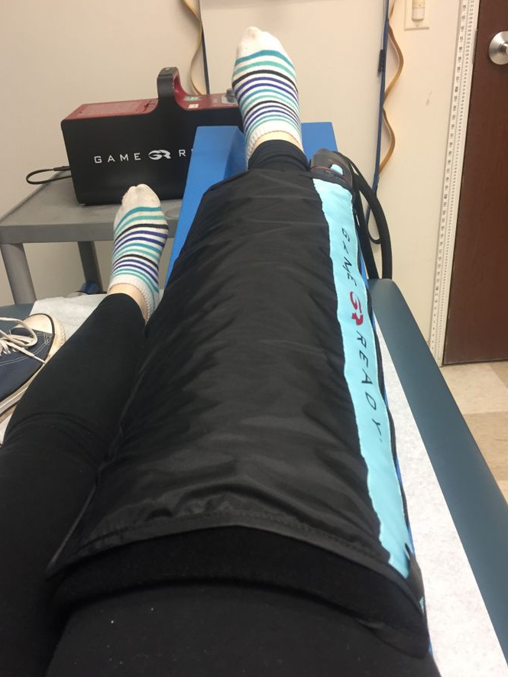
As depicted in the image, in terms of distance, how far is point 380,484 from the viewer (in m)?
0.40

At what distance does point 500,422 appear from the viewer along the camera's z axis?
4.66 ft

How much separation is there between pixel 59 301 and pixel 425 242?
3.04 feet

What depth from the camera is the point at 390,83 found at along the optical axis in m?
1.29

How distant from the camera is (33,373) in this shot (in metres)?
0.89

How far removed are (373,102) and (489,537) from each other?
104 centimetres

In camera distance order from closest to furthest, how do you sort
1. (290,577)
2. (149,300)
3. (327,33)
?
1. (290,577)
2. (149,300)
3. (327,33)

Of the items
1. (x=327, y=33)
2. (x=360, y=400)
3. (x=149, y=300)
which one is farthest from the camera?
(x=327, y=33)

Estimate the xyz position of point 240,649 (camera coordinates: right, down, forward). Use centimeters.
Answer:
(-1, 17, 32)

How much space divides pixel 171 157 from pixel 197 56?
1.10ft

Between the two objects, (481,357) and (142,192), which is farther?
(481,357)

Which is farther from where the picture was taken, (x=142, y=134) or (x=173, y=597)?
(x=142, y=134)

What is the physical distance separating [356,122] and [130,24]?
56 centimetres

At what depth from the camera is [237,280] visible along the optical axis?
1.76 feet

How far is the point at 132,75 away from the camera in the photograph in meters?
1.31

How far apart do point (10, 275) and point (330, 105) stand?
818mm

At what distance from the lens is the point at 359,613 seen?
0.34 meters

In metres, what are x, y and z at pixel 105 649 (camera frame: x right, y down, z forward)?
(-0.09, 0.18, 0.33)

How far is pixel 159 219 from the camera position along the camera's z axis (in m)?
1.08

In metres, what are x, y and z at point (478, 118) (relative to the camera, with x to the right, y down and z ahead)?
(0.53, -0.52, 1.32)

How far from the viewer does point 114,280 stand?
3.17ft

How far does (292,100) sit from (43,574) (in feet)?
3.03

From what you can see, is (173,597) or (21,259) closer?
(173,597)
